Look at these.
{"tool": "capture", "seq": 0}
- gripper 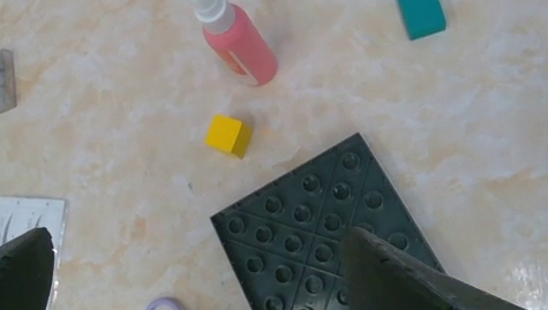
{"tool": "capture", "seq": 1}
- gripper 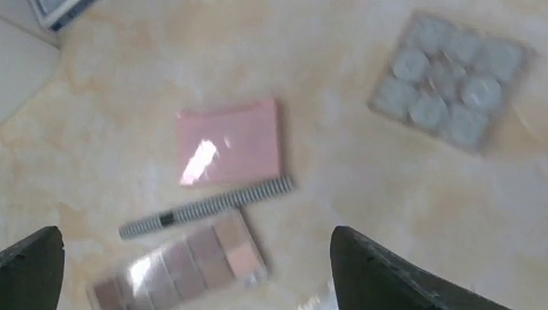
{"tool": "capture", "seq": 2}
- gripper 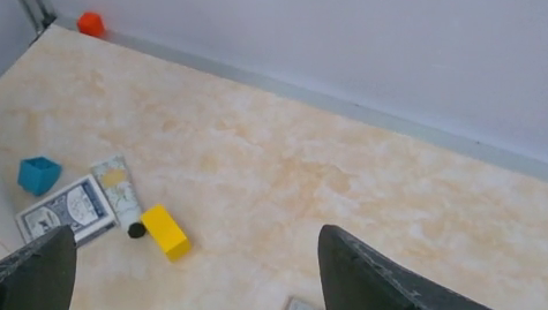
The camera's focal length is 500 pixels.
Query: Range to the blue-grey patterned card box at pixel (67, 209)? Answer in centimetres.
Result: 48.8
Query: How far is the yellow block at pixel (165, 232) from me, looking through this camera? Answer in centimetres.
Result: 46.4
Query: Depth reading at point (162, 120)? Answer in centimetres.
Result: 57.8
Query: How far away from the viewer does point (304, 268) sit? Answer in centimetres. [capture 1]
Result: 31.8
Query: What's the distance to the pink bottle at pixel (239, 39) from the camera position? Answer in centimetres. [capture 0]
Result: 33.8
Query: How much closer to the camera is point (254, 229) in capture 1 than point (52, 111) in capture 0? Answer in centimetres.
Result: 13.2
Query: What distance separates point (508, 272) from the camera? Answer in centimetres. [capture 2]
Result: 46.2
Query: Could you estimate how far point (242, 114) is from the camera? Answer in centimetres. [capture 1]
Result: 33.3
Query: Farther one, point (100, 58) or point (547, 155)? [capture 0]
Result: point (100, 58)
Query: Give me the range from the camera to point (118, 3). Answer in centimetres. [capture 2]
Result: 65.1
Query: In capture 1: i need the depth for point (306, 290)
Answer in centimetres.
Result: 31.6
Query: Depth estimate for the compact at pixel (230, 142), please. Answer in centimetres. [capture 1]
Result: 33.3
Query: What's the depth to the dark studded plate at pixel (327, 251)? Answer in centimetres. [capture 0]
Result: 35.8
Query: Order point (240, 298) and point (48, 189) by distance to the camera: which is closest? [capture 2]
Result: point (240, 298)
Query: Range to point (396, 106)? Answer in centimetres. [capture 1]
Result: 31.0
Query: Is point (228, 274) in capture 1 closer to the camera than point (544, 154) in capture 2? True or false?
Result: True
